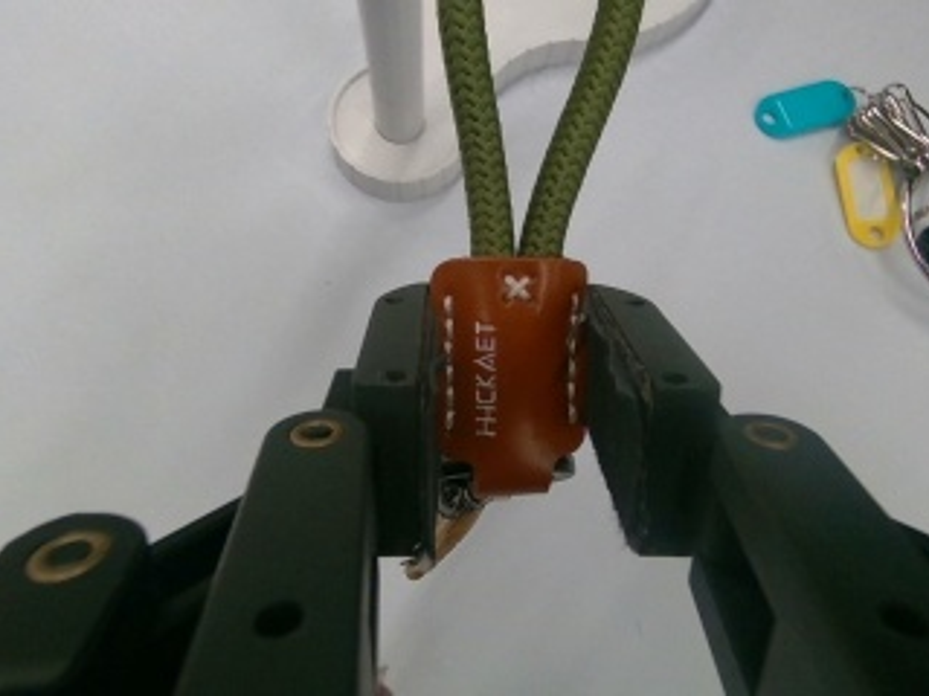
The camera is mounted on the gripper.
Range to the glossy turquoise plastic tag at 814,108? 28.2 centimetres, roughly.
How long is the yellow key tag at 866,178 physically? close to 4.8 centimetres
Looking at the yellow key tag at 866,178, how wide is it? roughly 2.3 centimetres
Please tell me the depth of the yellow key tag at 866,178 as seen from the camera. The depth is 27.6 centimetres.
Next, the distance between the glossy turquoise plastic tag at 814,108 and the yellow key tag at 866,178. Roughly 3.9 centimetres in a straight line.
